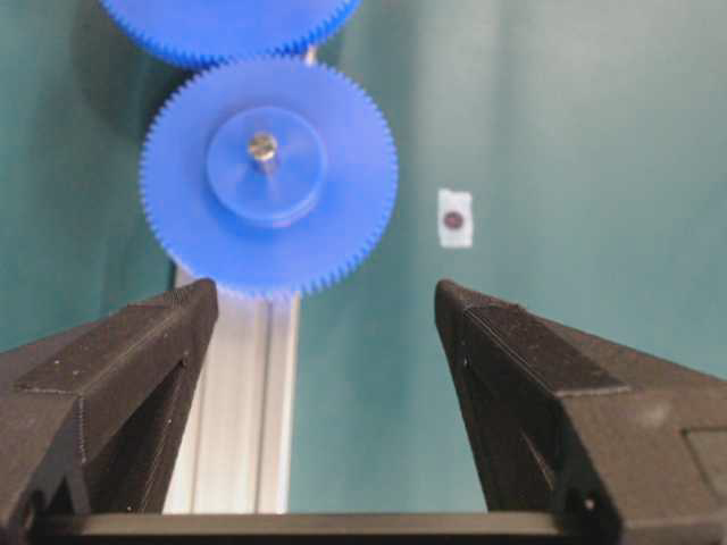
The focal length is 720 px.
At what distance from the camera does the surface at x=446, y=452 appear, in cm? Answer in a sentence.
The range from the camera to the surface at x=446, y=452 is 35.8 cm.
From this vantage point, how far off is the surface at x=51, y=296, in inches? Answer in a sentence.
In this image, the depth of the surface at x=51, y=296 is roughly 15.0 in.
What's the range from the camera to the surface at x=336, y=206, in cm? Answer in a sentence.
Looking through the camera, the surface at x=336, y=206 is about 33.9 cm away.
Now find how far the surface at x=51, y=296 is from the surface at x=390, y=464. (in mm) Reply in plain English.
Straight-line distance, the surface at x=390, y=464 to the surface at x=51, y=296: 196 mm.
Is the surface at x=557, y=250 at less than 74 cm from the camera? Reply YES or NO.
YES
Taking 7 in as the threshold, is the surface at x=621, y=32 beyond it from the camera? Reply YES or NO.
YES
